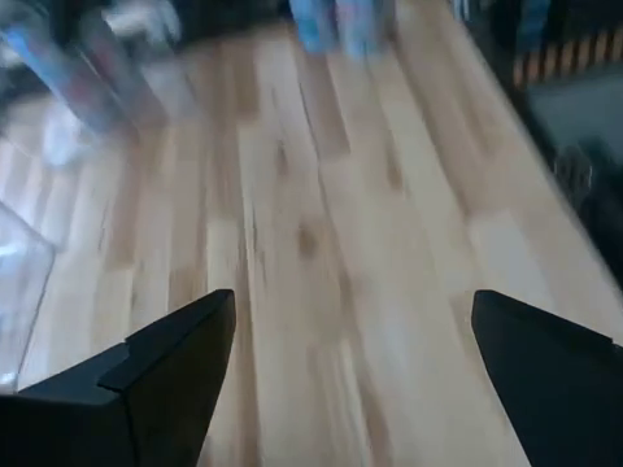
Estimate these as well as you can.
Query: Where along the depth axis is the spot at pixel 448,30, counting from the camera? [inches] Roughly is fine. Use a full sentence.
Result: Along the camera's viewing axis, the spot at pixel 448,30 is 22 inches out.
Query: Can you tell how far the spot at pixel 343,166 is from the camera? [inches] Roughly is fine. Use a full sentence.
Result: The distance from the camera to the spot at pixel 343,166 is 19 inches.
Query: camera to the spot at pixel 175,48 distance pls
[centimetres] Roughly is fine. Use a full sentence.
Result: The z-distance from the camera to the spot at pixel 175,48 is 68 centimetres.
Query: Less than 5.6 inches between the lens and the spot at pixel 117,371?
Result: Yep.
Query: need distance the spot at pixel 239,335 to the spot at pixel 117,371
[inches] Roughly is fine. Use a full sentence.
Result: The distance of the spot at pixel 239,335 from the spot at pixel 117,371 is about 14 inches.
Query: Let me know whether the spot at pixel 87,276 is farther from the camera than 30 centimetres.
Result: Yep.
